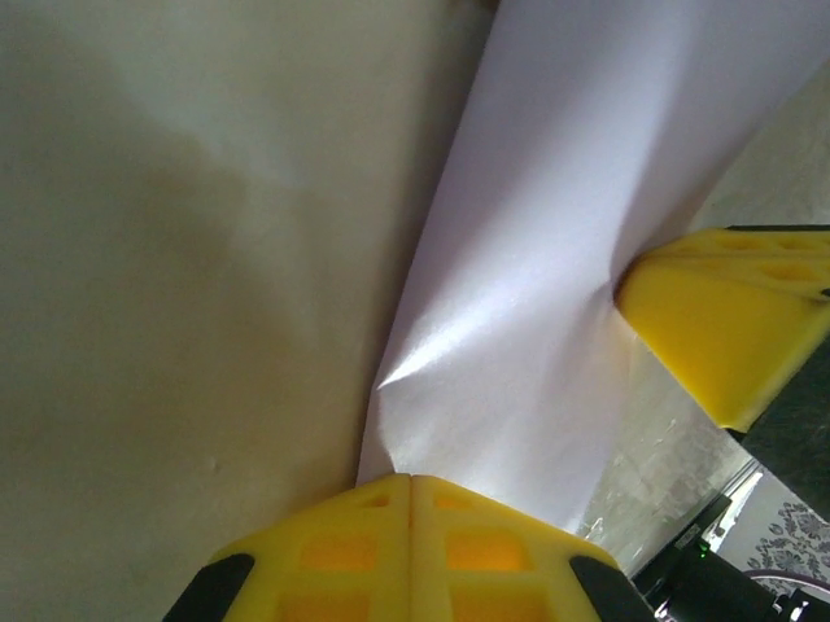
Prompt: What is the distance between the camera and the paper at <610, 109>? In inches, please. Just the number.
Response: 3.5

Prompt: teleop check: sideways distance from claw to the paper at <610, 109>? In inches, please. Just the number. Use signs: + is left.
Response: -1.4

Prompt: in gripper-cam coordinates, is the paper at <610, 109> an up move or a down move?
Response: up

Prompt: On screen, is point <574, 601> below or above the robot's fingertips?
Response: below

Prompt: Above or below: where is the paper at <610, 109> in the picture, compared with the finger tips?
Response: above

